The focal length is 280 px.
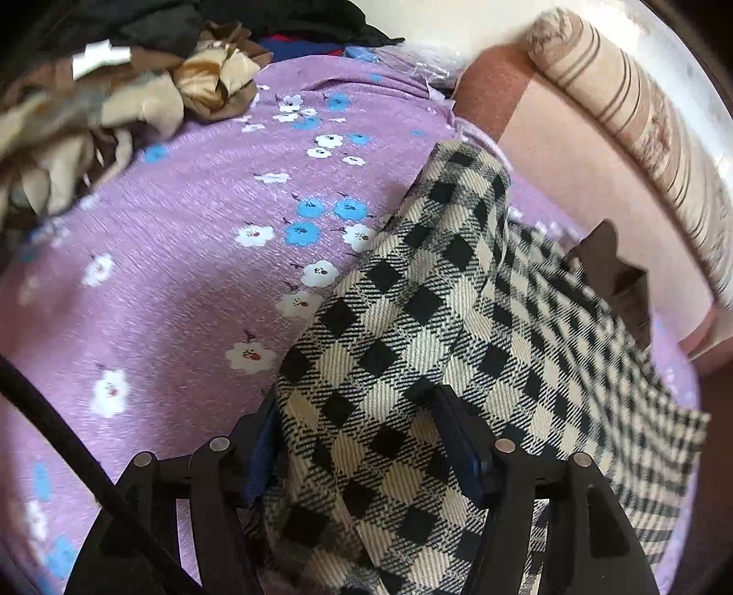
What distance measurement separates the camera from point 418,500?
0.09m

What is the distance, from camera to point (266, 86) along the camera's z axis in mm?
234

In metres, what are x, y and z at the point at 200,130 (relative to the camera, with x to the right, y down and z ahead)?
(-0.152, -0.174, 0.191)

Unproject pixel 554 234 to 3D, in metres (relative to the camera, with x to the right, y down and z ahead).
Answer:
(0.230, -0.097, 0.270)

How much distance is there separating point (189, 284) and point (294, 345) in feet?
0.24

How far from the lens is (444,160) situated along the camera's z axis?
131 millimetres

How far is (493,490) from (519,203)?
1.044 feet

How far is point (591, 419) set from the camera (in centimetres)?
11.3

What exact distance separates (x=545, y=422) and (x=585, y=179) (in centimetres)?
42.2

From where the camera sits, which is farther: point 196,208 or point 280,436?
point 196,208

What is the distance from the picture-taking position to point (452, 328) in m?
0.11

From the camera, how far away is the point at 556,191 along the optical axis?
34.1cm

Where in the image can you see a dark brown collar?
(614, 270)

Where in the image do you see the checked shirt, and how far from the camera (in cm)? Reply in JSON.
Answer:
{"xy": [403, 330], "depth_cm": 10.9}

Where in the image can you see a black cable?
(69, 458)

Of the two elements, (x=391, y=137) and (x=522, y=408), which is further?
(x=391, y=137)

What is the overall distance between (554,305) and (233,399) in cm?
20.2

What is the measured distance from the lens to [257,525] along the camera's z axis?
80 millimetres

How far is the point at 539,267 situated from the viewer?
187mm

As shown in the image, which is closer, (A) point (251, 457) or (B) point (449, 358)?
(A) point (251, 457)
